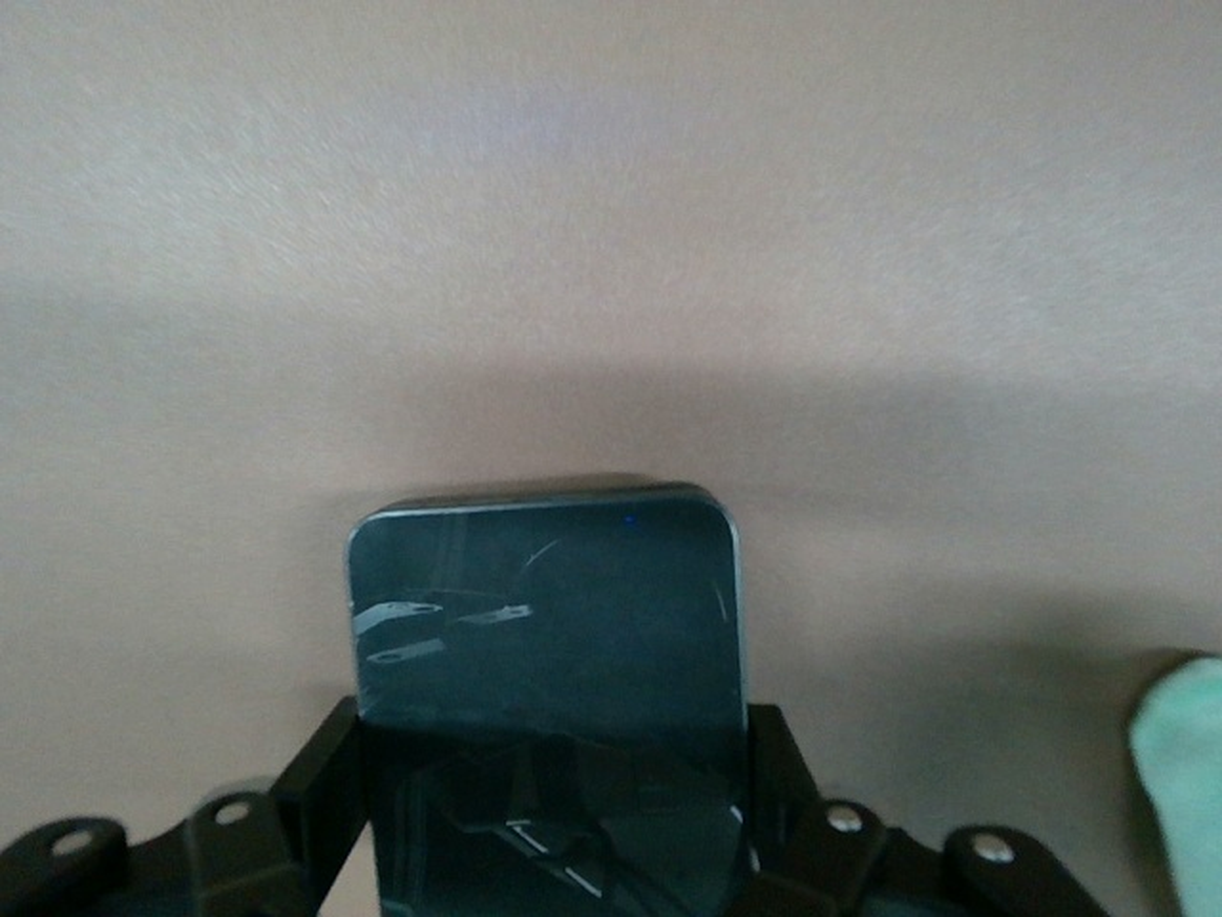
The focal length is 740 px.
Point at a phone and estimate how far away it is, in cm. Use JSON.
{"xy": [548, 635], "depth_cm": 14.1}
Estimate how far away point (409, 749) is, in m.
0.143
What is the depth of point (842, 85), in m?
0.149
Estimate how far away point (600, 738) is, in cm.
14.1
